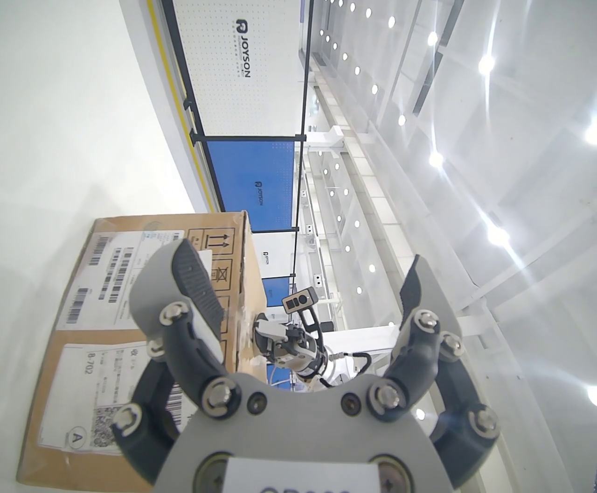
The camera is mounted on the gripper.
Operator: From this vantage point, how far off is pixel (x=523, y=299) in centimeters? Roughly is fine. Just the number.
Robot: 340
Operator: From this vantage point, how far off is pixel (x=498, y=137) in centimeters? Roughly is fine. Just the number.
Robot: 354
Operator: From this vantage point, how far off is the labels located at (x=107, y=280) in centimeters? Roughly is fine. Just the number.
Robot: 19
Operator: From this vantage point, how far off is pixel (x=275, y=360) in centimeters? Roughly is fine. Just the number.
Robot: 35
